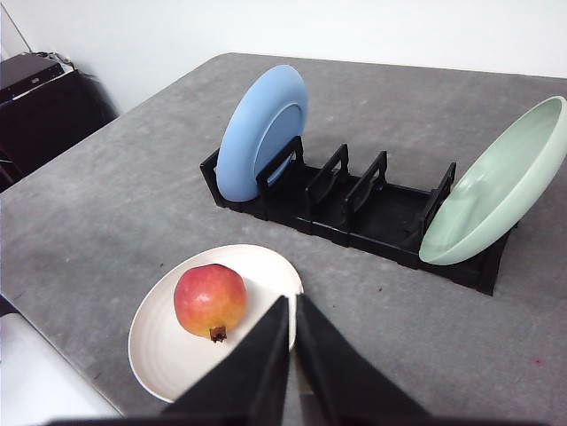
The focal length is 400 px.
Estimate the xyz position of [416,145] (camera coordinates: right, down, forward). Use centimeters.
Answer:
(19.8, -10.5, 63.3)

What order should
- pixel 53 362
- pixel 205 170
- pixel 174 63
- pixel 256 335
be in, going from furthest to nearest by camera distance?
pixel 174 63 > pixel 205 170 > pixel 53 362 > pixel 256 335

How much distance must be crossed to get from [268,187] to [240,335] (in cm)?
21.6

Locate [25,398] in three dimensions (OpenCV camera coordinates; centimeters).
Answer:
(-29.7, 20.9, 44.6)

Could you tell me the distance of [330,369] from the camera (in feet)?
0.24

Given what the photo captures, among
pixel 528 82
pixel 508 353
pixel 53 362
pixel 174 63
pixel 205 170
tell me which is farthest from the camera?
pixel 174 63

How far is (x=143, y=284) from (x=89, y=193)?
0.948 ft

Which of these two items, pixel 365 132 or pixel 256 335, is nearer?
pixel 256 335

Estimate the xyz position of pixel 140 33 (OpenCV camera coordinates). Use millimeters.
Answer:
(-491, -580, 1311)

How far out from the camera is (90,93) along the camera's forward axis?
68.41 inches

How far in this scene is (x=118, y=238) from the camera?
0.62m

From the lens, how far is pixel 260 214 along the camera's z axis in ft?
1.89

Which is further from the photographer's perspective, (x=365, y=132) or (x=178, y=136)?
(x=178, y=136)

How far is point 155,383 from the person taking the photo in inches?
16.03

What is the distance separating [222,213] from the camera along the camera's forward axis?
2.008 ft

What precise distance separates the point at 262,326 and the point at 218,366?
1.8cm

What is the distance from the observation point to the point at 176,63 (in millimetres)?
1305

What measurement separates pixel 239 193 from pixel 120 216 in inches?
9.93

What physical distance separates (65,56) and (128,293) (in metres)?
1.63

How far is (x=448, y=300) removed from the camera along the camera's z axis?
425 mm

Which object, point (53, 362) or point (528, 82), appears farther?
point (528, 82)

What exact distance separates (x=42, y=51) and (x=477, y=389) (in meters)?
2.16

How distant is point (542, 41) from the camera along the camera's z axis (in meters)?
0.66
